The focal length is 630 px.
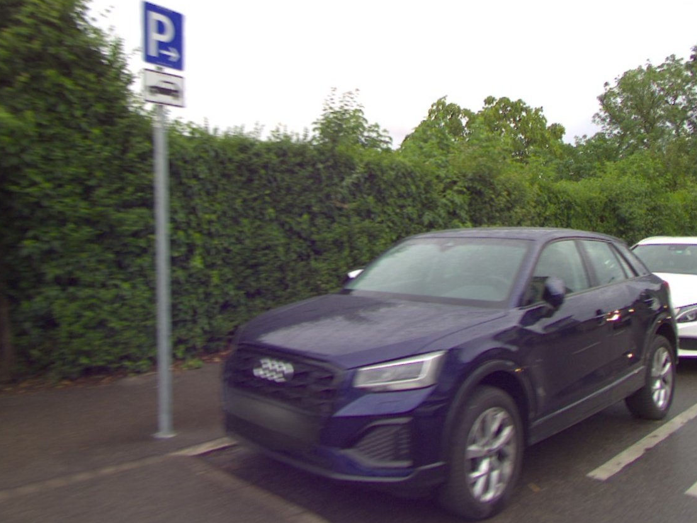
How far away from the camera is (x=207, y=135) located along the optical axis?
6649 mm

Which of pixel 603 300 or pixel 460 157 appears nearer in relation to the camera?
pixel 603 300

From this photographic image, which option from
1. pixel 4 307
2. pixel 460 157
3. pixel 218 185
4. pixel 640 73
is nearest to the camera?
pixel 4 307

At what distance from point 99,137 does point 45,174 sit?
0.59 m

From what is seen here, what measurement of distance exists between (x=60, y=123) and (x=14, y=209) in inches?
32.4

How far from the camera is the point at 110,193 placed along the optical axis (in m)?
5.66

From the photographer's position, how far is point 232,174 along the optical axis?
6.83 metres

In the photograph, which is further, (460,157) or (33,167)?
(460,157)

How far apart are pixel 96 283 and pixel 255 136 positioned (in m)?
2.43

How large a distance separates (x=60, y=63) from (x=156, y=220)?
65.0 inches

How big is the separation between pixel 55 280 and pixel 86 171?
3.32ft

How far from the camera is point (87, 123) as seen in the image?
5.46m

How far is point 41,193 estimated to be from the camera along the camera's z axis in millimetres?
5208

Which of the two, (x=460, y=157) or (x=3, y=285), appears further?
(x=460, y=157)

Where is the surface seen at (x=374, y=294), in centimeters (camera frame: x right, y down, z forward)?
(17, 22, 437)

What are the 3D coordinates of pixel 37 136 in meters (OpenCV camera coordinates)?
(-2.69, -1.04, 5.20)

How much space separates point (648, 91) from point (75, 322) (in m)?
47.5

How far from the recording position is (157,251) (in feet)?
20.6

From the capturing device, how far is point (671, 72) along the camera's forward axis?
4682 cm

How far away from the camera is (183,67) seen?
440 centimetres

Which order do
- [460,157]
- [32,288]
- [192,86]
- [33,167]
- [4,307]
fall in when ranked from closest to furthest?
[192,86] < [33,167] < [32,288] < [4,307] < [460,157]

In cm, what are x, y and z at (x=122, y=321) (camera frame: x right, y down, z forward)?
(-210, 54, 573)

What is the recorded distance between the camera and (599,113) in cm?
4770
